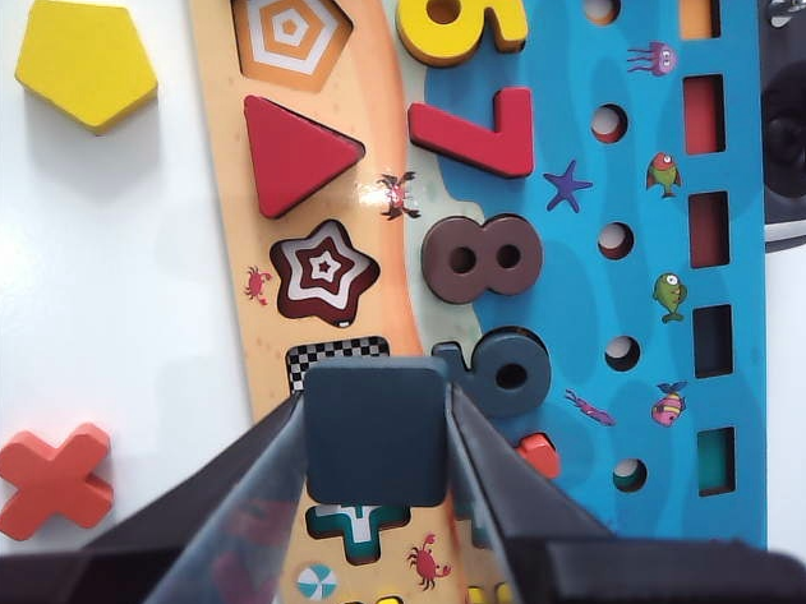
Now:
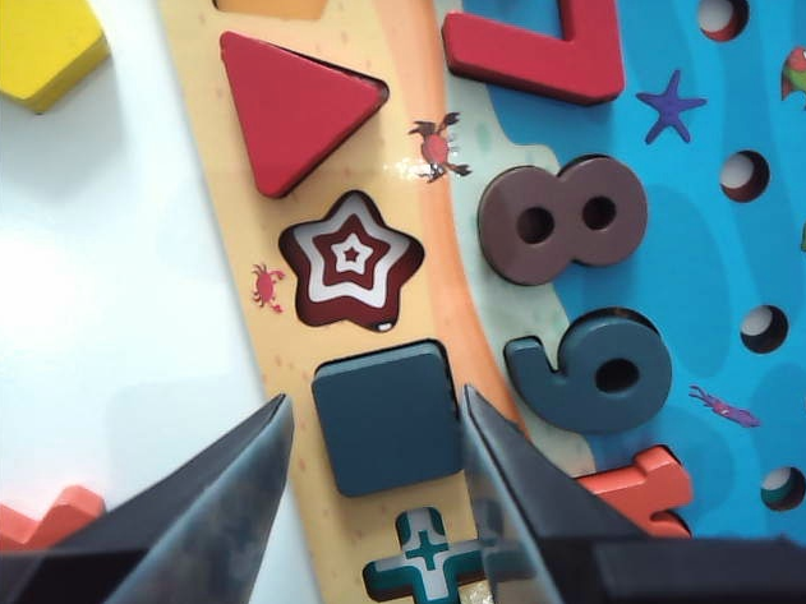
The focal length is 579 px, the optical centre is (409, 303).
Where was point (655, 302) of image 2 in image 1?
[545, 325]
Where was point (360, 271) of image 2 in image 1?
[330, 280]
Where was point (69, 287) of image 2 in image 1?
[103, 269]
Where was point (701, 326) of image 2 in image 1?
[577, 346]
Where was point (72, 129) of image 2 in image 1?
[121, 150]
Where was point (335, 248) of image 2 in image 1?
[312, 260]
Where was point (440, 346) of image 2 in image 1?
[385, 342]
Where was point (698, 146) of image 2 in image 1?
[583, 215]
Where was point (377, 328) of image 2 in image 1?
[338, 325]
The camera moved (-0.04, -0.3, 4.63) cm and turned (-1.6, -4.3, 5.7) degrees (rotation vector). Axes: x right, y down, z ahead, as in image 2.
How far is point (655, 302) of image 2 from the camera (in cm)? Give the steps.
Match in image 1: (545, 325)
Lens distortion: small
Without the rotation = (545, 325) rotated by (1.6, 4.3, -5.7) degrees = (592, 293)
Parallax in x = 592 − 655 = -63 px
Pixels from centre = 592 − 409 = 183 px
Depth = (focal length × move right − pixels from centre × move ahead) ÷ parallax = (579 × (-0.04) − 183 × 4.63) ÷ (-63) = (-23.16 − 847.29) ÷ (-63) = -870.45 ÷ (-63) = 13.8 cm
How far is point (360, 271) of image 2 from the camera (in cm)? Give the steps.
Match in image 1: (330, 280)
Lens distortion: small
Without the rotation = (330, 280) rotated by (1.6, 4.3, -5.7) degrees = (371, 270)
Parallax in x = 371 − 360 = 11 px
Pixels from centre = 371 − 409 = -38 px
Depth = (focal length × move right − pixels from centre × move ahead) ÷ parallax = (579 × (-0.04) − (-38) × 4.63) ÷ 11 = (-23.16 − (-175.94)) ÷ 11 = 152.78 ÷ 11 = 13.9 cm
